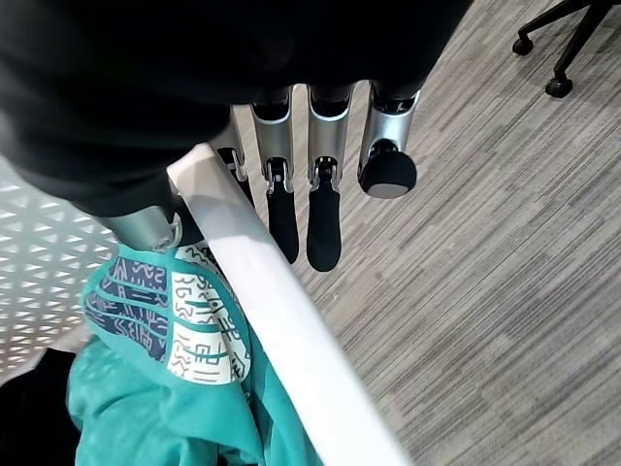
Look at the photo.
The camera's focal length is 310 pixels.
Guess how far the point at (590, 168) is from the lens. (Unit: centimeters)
about 74.9 cm
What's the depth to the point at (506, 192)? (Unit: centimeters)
about 88.0 cm
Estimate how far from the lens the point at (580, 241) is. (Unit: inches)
about 27.4 in
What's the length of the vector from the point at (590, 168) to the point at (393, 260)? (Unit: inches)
about 21.6 in
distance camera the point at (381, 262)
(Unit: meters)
about 1.086 m
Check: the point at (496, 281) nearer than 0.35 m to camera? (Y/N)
N
